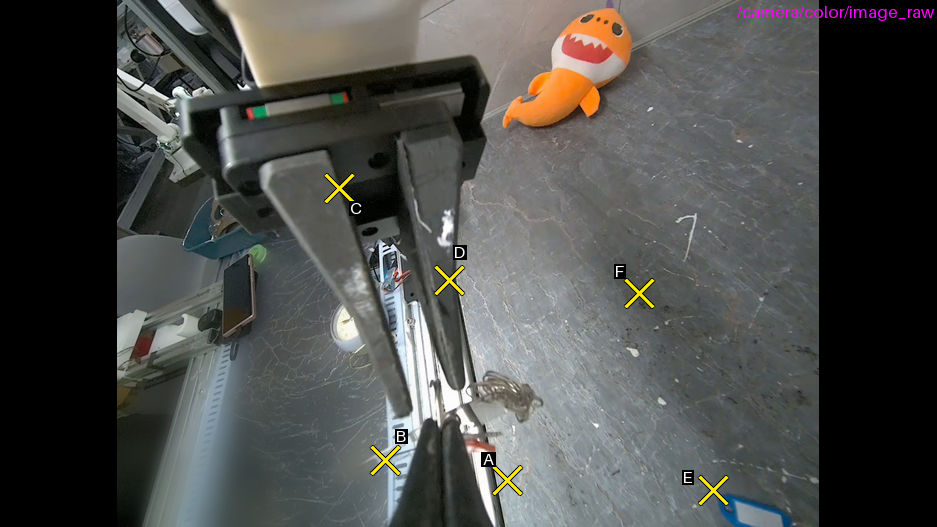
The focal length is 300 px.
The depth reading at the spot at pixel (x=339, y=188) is 87 millimetres.
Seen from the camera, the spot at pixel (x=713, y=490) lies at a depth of 298 millimetres.
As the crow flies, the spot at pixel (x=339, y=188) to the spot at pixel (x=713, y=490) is 404 millimetres.
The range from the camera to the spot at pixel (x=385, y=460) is 380 millimetres.
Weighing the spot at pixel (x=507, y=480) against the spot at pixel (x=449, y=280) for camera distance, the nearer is the spot at pixel (x=449, y=280).
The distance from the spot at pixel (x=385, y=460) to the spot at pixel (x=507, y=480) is 159 millimetres.
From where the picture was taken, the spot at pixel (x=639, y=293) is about 391 millimetres away.
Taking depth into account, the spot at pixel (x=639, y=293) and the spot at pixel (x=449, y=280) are 368 millimetres apart.
